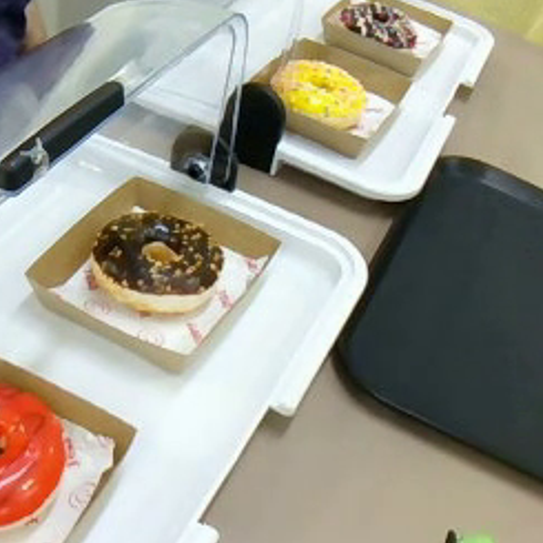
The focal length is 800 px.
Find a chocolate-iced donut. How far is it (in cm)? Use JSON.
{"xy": [154, 262], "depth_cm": 55.9}
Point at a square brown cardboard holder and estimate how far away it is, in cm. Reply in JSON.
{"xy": [56, 267], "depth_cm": 56.0}
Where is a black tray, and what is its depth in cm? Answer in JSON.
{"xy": [508, 324], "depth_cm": 60.0}
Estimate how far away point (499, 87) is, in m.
0.88
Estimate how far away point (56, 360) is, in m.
0.52
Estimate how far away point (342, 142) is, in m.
0.71
